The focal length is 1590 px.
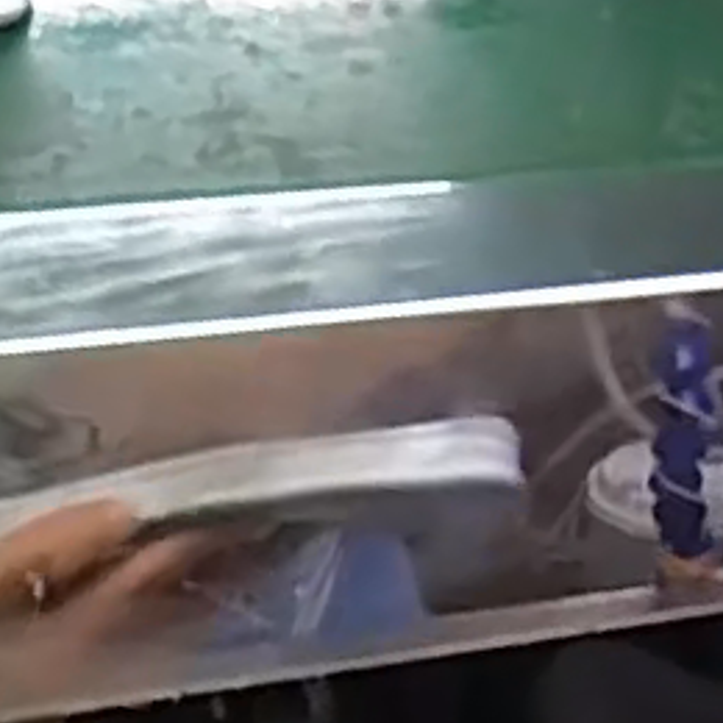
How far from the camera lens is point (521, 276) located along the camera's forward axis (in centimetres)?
28.4

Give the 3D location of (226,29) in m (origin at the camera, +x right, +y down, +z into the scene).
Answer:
(-0.033, -0.081, 0.383)

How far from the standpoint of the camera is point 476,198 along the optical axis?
1.019 feet

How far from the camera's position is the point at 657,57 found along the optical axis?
15.08 inches

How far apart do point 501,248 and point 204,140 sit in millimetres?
81

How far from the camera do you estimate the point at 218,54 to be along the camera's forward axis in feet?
1.22

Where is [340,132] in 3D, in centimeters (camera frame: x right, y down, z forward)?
(-0.5, -5.0, 34.4)

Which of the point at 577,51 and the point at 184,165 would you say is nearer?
the point at 184,165

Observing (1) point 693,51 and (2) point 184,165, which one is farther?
(1) point 693,51

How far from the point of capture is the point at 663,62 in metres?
0.38

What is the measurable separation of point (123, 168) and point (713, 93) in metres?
0.14

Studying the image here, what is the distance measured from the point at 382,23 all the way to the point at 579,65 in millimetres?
51

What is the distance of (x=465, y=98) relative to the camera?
358 millimetres

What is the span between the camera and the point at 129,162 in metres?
0.33

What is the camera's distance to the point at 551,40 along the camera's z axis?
38.7cm

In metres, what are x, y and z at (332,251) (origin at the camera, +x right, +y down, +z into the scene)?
(-0.005, -0.020, 0.290)

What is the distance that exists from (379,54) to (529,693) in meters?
0.40

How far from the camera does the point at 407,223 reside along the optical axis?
30.1 cm

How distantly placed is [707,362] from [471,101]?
348 mm
